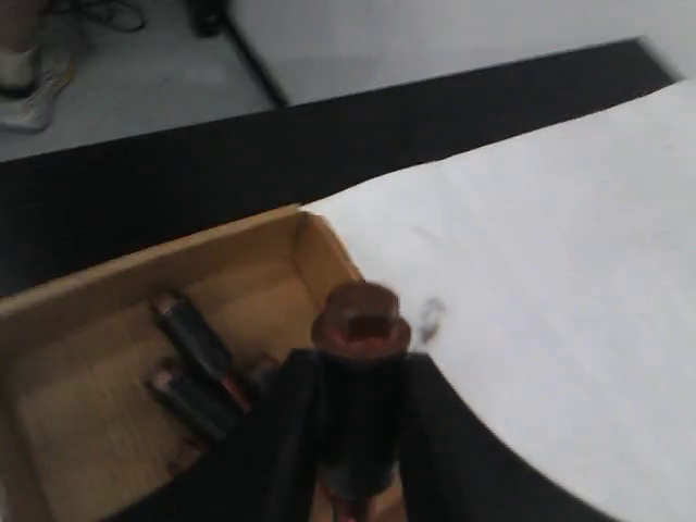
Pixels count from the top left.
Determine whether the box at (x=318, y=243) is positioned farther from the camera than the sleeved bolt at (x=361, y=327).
yes

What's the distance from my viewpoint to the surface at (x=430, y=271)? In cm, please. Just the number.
33.0

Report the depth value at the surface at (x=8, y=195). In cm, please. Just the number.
26.5

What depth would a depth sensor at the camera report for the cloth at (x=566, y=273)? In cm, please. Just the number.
36.8

